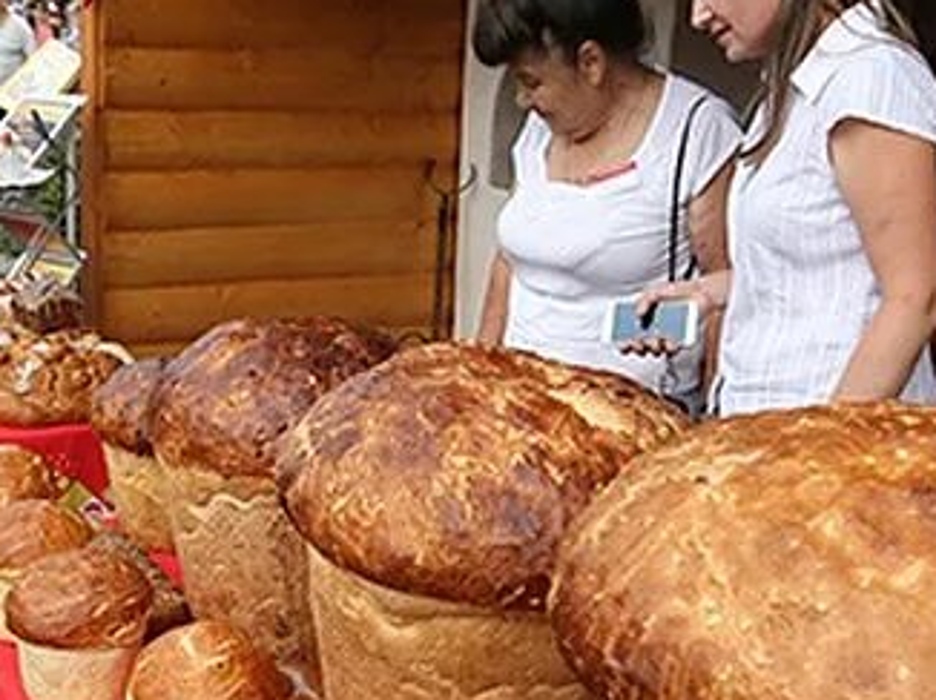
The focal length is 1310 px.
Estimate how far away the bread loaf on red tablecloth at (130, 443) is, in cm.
226.2
